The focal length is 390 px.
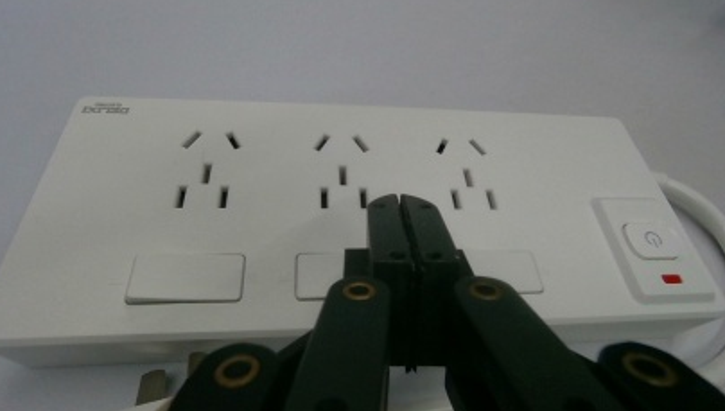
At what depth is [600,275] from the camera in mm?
123

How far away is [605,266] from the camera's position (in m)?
0.125

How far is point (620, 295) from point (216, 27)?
0.213 metres

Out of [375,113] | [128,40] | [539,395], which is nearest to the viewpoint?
[539,395]

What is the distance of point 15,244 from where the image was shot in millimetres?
104

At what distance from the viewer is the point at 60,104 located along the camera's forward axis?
16.3 centimetres

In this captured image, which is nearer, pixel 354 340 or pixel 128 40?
pixel 354 340

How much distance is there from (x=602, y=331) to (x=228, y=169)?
130 millimetres

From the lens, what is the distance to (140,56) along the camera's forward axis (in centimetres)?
18.4

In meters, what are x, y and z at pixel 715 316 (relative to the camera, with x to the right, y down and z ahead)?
(0.111, 0.035, 0.123)

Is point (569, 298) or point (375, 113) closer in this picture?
point (569, 298)

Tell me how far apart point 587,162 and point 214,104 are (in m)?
0.141

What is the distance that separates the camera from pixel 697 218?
17.0 centimetres

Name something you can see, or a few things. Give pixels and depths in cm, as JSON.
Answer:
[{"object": "strip", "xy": [248, 198], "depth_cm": 12.1}]

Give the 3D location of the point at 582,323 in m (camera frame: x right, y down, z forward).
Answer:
(0.065, 0.035, 0.116)

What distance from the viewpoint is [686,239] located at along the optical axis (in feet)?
0.440

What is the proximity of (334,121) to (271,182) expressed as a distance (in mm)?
35

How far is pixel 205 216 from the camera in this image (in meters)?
0.116
